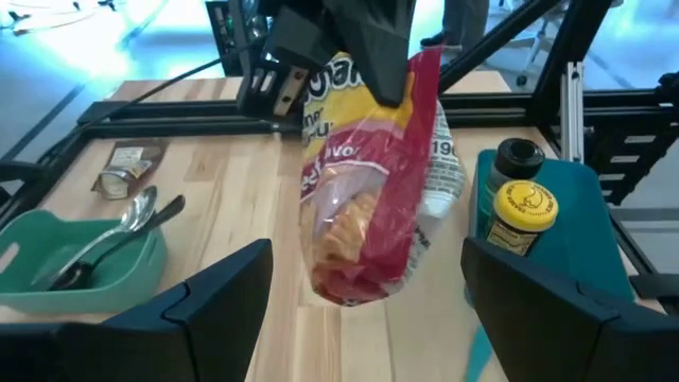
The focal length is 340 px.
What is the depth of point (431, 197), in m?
0.122
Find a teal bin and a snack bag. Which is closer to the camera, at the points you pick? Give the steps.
Teal bin: pixel (48, 238), depth ≈ 38.0 cm
Snack bag: pixel (371, 142), depth ≈ 12.7 cm
Depths: 12.7 < 38.0
Closer: snack bag
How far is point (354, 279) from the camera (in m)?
0.111
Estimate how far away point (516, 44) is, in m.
2.411
